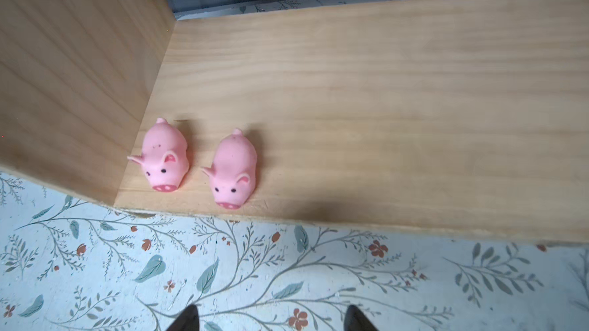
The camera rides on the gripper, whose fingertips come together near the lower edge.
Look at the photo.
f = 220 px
Depth aside, aligning with the small pink plastic pig @ x=162, y=160 needs a move of 72 millimeters left and 34 millimeters up.
Along the gripper's pointing direction, the small pink plastic pig @ x=162, y=160 lies ahead of the fingertips by 84 millimeters.
